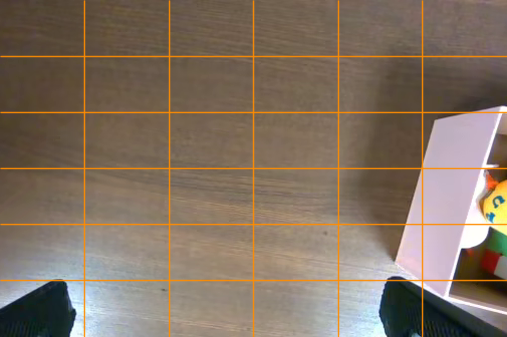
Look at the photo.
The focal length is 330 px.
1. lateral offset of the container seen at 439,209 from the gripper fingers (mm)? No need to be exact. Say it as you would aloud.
Two hundred twenty-one millimetres to the right.
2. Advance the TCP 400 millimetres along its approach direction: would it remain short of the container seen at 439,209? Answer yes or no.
No.
